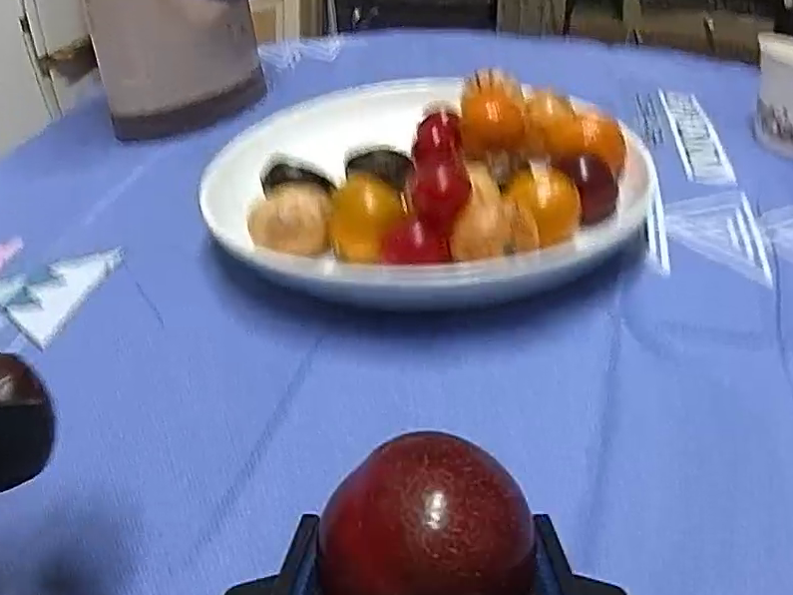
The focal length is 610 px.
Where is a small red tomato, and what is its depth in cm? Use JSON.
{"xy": [412, 244], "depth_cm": 26.8}
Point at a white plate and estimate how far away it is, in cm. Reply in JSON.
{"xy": [318, 131], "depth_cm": 40.5}
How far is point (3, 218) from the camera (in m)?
0.41
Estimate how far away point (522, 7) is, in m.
1.22
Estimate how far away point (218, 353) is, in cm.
27.6
